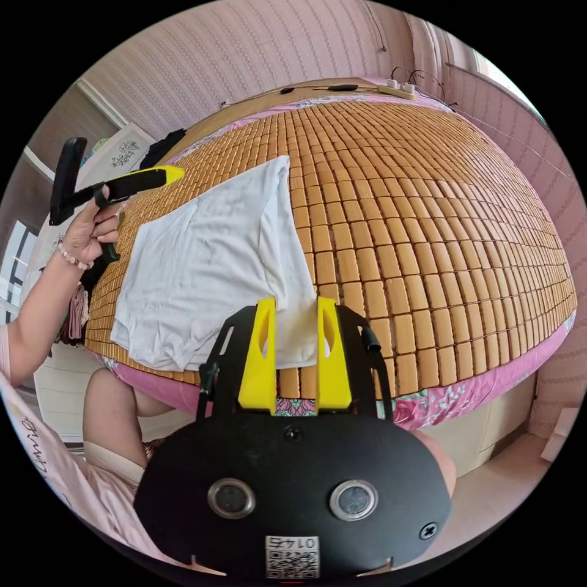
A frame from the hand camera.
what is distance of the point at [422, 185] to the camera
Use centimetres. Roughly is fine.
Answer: About 19cm.
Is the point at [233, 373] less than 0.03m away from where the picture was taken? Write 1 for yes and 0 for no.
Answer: 0
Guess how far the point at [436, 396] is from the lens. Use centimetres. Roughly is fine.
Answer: Maybe 13cm.
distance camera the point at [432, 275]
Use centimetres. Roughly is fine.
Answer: Somewhere near 15cm.
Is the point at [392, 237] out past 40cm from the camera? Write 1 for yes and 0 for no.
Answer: 0
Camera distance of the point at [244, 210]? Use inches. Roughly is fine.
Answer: The camera is 10in from the point at [244, 210].
